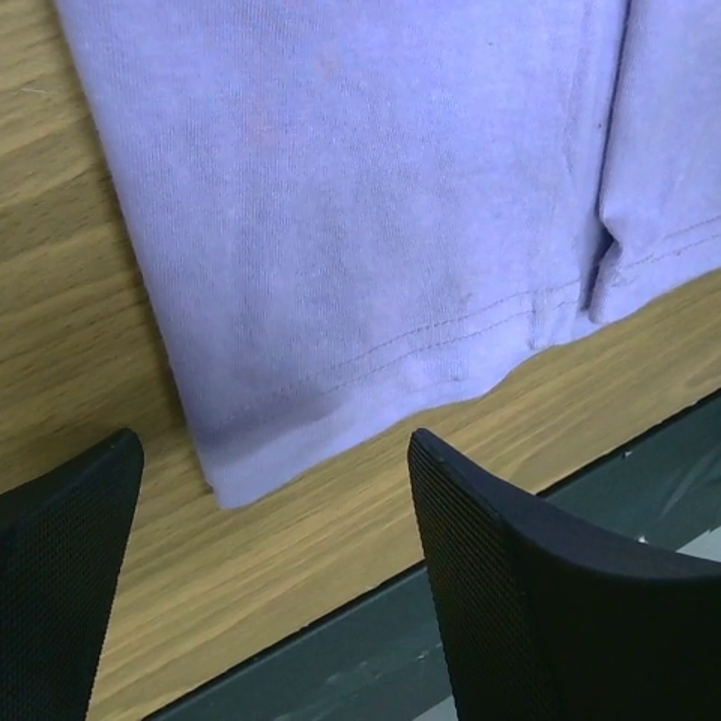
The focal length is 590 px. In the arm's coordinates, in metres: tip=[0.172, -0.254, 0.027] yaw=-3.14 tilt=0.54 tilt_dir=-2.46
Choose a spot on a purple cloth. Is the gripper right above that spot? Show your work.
Purple cloth: at (359, 184)
Spot straight below the gripper: (255, 420)
Error right in the image ≈ 0.030 m
Error up in the image ≈ 0.058 m
Image right, in the arm's axes = (cos(yaw), sin(yaw)) = (cos(-3.14), sin(-3.14)) = (-1.000, -0.002)
Image up, in the arm's axes = (-sin(yaw), cos(yaw)) = (0.002, -1.000)
Move = error right × image right + error up × image up = 0.030 × (-1.000, -0.002) + 0.058 × (0.002, -1.000) = (-0.030, -0.058) m
Target = tip + move = (0.172, -0.254) + (-0.030, -0.058) = (0.142, -0.312) m
Distance to move = √((-0.030)² + (-0.058)²) = 0.065 m
Lined up (within 0.02 m)? 0.065 ≥ 0.02, so no
